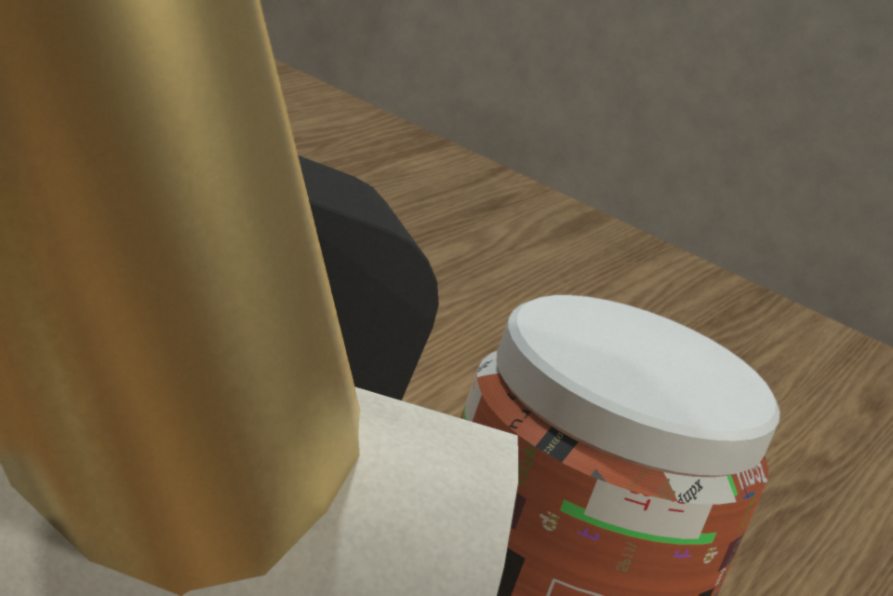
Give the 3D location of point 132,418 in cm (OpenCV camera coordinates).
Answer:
(-3.1, 1.2, 17.5)

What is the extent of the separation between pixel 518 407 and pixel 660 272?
46.7 centimetres

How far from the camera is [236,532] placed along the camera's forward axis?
0.613 feet

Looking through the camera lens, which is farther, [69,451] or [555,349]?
[555,349]

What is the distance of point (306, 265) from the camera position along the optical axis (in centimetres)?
18.3

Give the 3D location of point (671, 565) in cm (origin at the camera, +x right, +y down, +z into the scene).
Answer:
(6.2, 7.3, 48.6)

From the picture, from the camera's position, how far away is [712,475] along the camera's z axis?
18.95 inches

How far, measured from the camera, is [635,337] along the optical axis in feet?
1.707

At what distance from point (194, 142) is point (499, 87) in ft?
11.433

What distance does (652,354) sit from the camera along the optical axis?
51.2 cm

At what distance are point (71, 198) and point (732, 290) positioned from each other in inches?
32.15

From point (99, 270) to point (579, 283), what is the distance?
2.400 feet

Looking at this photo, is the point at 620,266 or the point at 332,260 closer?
the point at 332,260

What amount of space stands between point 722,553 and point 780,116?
3168 mm

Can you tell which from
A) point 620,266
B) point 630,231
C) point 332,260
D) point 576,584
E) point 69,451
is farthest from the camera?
point 630,231

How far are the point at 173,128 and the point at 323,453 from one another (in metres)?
0.046

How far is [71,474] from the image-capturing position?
0.593 feet

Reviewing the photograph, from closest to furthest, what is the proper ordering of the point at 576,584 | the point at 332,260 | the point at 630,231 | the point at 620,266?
the point at 332,260, the point at 576,584, the point at 620,266, the point at 630,231

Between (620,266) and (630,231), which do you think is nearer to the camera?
(620,266)

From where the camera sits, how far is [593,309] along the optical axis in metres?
0.530

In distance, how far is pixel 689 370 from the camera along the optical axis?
510 mm

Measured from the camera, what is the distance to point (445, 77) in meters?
3.626

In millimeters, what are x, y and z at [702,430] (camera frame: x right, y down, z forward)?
(69, 35, 474)
